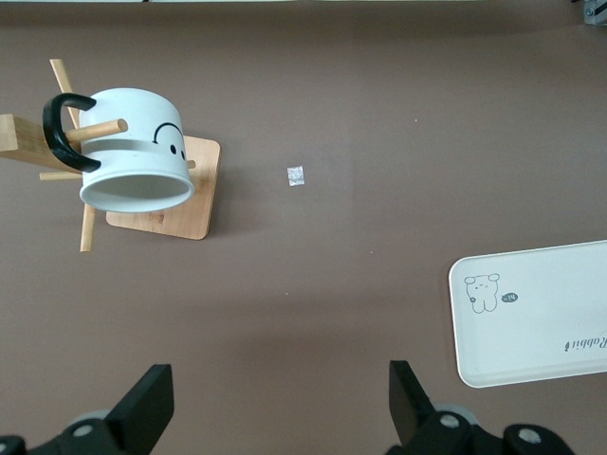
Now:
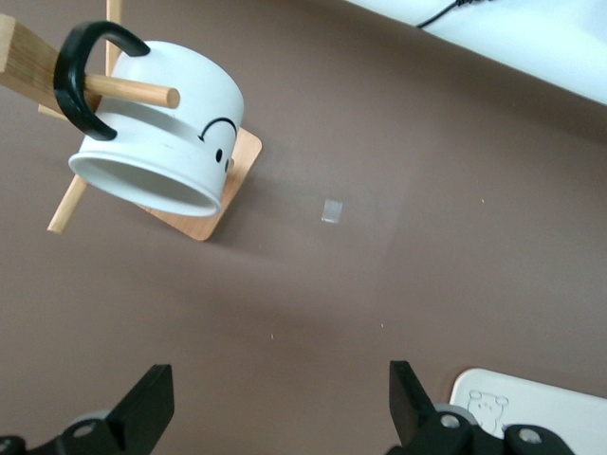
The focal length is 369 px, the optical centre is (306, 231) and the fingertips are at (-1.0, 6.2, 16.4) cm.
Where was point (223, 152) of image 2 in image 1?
[175, 146]
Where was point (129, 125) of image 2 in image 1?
[105, 155]
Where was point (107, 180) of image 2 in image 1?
[108, 200]
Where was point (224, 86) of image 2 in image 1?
[156, 102]
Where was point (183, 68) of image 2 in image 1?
[123, 103]
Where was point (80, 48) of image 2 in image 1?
[53, 118]
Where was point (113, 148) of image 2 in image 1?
[102, 172]
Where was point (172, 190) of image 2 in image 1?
[154, 189]
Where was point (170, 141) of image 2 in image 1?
[135, 153]
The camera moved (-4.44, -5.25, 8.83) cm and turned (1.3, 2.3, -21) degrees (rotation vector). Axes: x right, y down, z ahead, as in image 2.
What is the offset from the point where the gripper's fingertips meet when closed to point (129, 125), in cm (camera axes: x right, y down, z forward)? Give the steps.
Match in image 1: (105, 155)
Lens distortion: small
Without the rotation = (105, 155) rotated by (-1.3, -2.3, 21) degrees = (127, 91)
Parallax in y = 91 - 125 = -34 px
Pixels from centre = 91 - 231 = -140 px
Depth = (focal length * move down - pixels from centre * move ahead) / parallax = (369 * (-5.25) - (-140) * 8.83) / (-34) = (-1937.25 - (-1236.2)) / (-34) = -701.05 / (-34) = 20.6 cm
Right of the camera = (x - centre x) * depth / focal length = (129 - 306) * 20.6 / 369 = -9.9 cm
Down from the camera = (y - centre y) * depth / focal length = (125 - 231) * 20.6 / 369 = -5.9 cm
Offset = (right, down, depth) - fingertips = (-9.9, -5.9, 20.6) - (-1.0, 6.2, 16.4) = (-8.9, -12.1, 4.2) cm
Between the fingers? no
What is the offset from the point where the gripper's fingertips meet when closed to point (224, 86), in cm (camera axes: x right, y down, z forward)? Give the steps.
Match in image 1: (156, 102)
Lens distortion: small
Without the rotation = (156, 102) rotated by (-1.3, -2.3, 21) degrees = (196, 61)
Parallax in x = 196 - 224 = -28 px
Pixels from centre = 196 - 306 = -110 px
Depth = (focal length * move right - pixels from centre * move ahead) / parallax = (369 * (-4.44) - (-110) * 8.83) / (-28) = (-1638.36 - (-971.3)) / (-28) = -667.06 / (-28) = 23.8 cm
Right of the camera = (x - centre x) * depth / focal length = (224 - 306) * 23.8 / 369 = -5.3 cm
Down from the camera = (y - centre y) * depth / focal length = (86 - 231) * 23.8 / 369 = -9.4 cm
Offset = (right, down, depth) - fingertips = (-5.3, -9.4, 23.8) - (-1.0, 6.2, 16.4) = (-4.3, -15.6, 7.4) cm
Between the fingers? no
